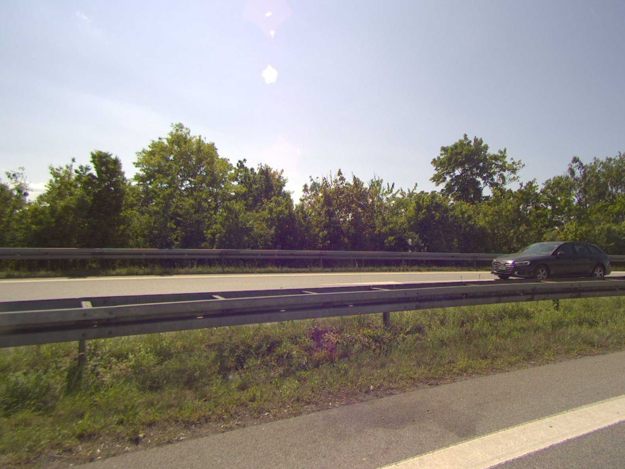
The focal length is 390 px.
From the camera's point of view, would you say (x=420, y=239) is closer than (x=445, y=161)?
Yes

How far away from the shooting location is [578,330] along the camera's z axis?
19.1 feet

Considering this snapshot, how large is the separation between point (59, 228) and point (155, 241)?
3.16m

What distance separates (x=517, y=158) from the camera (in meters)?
29.2

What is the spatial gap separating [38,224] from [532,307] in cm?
1436

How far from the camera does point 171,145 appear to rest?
73.9ft

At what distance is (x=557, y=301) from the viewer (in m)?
7.99

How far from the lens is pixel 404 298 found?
5.65 metres

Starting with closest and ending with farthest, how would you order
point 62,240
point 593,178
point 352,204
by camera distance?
1. point 62,240
2. point 352,204
3. point 593,178

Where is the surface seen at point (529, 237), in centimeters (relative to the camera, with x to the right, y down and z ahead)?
(1246, 13, 2219)

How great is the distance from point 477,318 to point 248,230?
1210 centimetres

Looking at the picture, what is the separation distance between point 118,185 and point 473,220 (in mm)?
17682

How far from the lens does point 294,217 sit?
18.8 m

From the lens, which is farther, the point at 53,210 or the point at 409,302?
the point at 53,210

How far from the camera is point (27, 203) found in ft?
48.4

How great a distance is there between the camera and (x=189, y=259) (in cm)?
1664

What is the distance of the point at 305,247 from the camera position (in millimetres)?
19034

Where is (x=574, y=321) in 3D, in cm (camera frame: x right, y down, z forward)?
(441, 141, 651)

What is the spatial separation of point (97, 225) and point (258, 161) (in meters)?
13.7

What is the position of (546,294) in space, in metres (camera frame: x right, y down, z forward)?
(4.24, 1.04, 7.01)

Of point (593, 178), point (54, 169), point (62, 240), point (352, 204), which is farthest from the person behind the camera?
point (593, 178)

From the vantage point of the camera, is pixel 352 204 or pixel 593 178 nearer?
pixel 352 204

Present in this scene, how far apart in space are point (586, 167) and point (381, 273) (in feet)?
103
